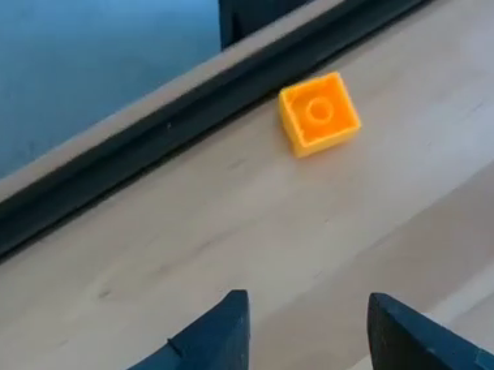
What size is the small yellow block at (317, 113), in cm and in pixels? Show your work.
True span ≈ 3.7 cm
Edge pixels: (285, 126), (350, 101)
Span in the image = √((350 − 285)² + (126 − 101)²) = 70 px
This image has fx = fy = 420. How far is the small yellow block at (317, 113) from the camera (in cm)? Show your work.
Distance from the camera = focal length × true span ÷ span in the image = 420 × 3.7 ÷ 70 = 22.2 cm
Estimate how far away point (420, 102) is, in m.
0.24
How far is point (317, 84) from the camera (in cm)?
21.8
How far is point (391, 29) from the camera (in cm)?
24.4
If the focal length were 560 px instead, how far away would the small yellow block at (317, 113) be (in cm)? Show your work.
Distance from the camera = focal length × true span ÷ span in the image = 560 × 3.7 ÷ 70 = 29.6 cm
